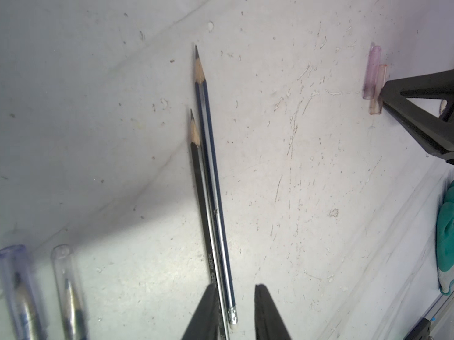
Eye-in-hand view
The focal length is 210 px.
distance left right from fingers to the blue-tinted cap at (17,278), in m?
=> Left by 0.105 metres.
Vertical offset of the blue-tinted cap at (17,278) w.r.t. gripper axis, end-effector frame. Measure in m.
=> Up by 0.005 metres.
